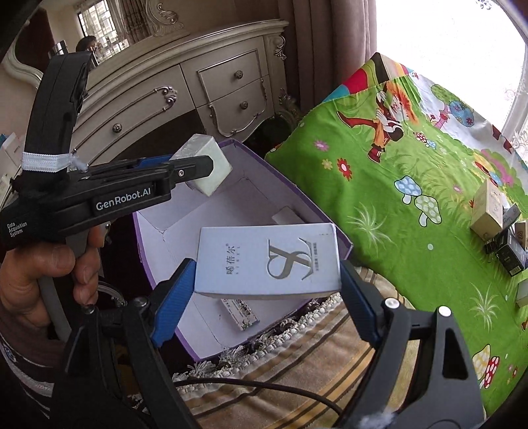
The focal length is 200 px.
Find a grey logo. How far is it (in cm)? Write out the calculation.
Location: (267, 261)
Opposite edges: (268, 258), (312, 258)
Apparent span = 312 - 268 = 44 px
Actual span ≈ 2.4 cm
Depth = focal length × actual span / apparent span = 200 × 2.4 / 44 = 10.9 cm
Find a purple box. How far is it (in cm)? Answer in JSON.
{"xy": [297, 198], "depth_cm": 30.0}
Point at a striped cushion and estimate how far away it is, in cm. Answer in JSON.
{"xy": [297, 363], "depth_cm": 12.1}
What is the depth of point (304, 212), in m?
0.30
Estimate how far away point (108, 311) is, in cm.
6.1
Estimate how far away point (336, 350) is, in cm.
12.3
